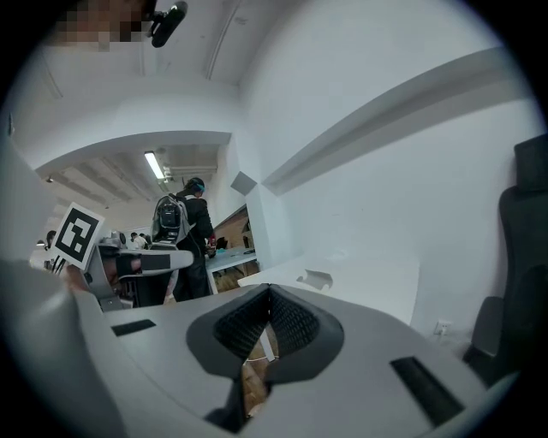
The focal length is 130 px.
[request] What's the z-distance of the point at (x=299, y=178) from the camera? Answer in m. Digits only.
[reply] 0.969
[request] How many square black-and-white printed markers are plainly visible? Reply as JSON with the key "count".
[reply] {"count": 1}
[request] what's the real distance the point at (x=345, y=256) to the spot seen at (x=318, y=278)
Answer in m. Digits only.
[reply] 0.324
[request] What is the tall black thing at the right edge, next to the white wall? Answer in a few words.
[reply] A black office chair
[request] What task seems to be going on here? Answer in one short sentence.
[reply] A gripper is being held up or moved around in a white room, with nothing clearly in its grasp.
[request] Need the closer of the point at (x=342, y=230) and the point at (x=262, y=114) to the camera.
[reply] point at (x=342, y=230)
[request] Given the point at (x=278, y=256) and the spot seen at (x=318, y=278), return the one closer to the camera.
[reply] spot seen at (x=318, y=278)
